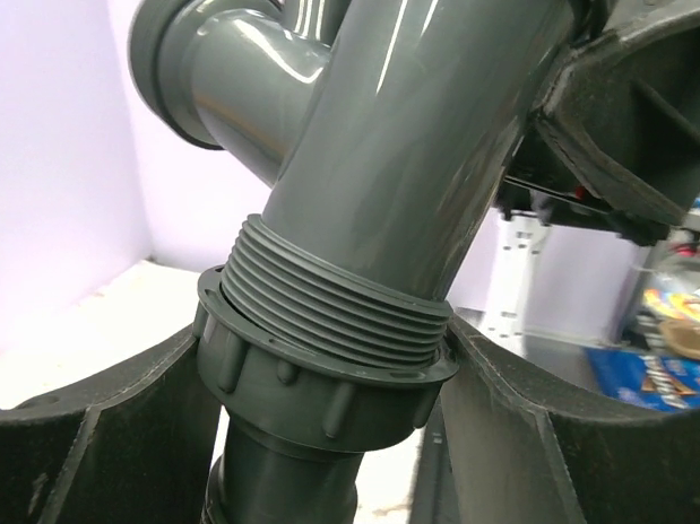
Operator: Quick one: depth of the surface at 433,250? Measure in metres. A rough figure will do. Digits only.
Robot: 0.10
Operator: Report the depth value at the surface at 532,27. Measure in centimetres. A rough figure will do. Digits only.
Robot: 9
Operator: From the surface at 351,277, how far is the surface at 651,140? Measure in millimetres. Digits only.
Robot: 104
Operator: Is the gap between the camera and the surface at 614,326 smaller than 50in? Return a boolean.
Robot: True
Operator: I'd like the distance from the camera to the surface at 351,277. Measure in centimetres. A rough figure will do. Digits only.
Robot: 9
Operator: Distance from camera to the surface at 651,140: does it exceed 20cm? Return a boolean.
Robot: False
